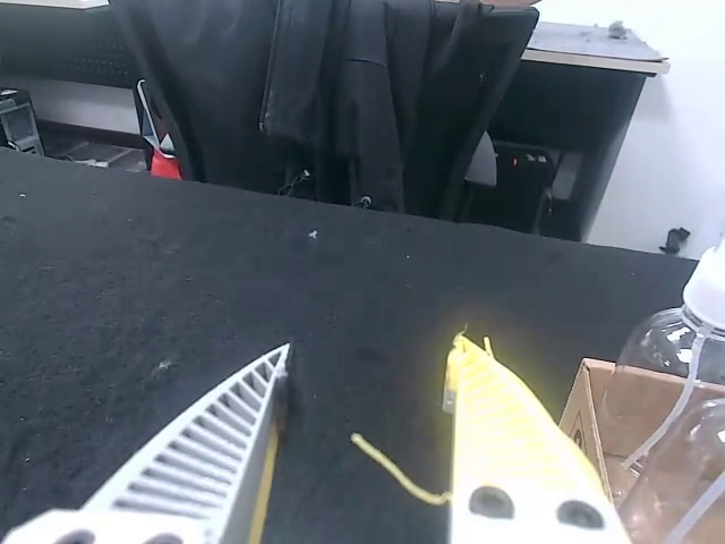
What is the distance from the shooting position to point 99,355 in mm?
335

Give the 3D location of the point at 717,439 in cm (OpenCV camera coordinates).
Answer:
(12.8, 6.0, 18.4)

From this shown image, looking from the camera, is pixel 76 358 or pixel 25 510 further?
pixel 76 358

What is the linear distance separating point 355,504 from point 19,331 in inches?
10.41

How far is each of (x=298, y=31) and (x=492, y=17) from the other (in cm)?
22.9

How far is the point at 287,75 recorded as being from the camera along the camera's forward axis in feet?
1.954

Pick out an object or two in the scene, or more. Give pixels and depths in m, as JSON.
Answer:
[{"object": "bottle", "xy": [680, 339], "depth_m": 0.177}]

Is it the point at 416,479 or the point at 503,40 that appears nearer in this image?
the point at 416,479

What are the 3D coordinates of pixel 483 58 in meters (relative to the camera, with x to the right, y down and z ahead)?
(0.152, -0.265, 0.639)

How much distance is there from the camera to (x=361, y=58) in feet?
1.988

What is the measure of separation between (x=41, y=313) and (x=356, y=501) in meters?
0.272

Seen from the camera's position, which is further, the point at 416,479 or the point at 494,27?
the point at 494,27

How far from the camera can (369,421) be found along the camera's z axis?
29.8 centimetres

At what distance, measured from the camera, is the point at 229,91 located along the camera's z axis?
0.634m

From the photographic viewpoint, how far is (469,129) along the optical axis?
70.6 cm

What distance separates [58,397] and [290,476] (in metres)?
0.149

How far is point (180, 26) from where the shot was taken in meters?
0.608

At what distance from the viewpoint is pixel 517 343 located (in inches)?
14.73
